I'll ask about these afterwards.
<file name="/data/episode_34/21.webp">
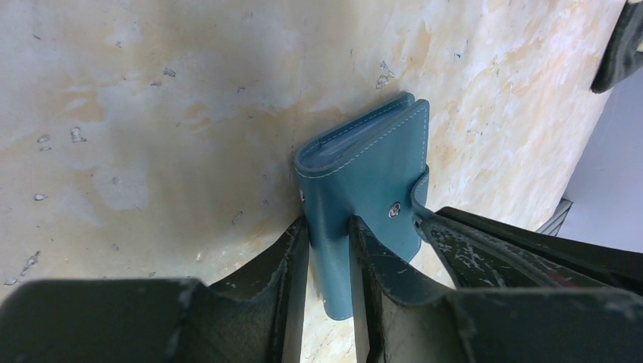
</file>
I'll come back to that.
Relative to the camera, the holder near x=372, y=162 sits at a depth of 139mm.
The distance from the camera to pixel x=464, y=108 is 204mm.
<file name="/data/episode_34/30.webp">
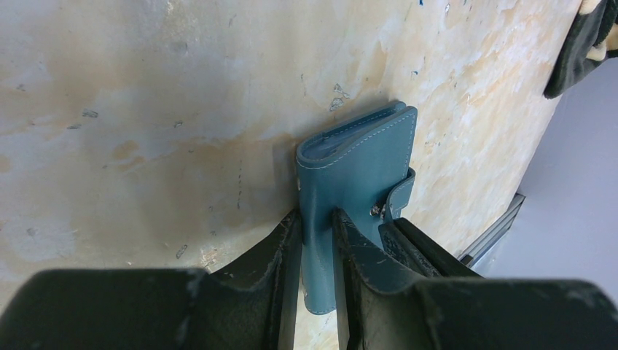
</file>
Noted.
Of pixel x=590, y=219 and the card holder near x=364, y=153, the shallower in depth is the card holder near x=364, y=153.
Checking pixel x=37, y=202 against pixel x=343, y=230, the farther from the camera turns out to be pixel x=343, y=230.
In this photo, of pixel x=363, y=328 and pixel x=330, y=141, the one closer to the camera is pixel x=363, y=328.
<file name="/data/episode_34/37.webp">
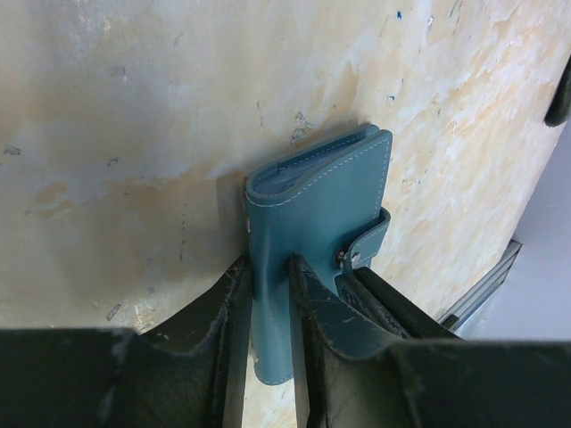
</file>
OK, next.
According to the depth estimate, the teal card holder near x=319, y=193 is 142mm from the camera.
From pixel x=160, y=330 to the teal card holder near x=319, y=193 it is 80mm.
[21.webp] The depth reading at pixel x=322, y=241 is 142mm.
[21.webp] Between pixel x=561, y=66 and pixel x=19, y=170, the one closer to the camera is pixel x=19, y=170.
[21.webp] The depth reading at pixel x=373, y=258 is 96mm.
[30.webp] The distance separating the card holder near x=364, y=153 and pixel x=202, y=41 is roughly 81mm.
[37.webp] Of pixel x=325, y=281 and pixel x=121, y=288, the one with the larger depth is pixel x=325, y=281.
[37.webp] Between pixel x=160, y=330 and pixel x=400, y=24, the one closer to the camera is pixel x=160, y=330.
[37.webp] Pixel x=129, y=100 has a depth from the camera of 92mm.
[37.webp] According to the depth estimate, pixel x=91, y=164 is 92mm from the camera.
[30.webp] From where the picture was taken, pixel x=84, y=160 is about 82mm away.
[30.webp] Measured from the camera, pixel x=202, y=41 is 89mm away.
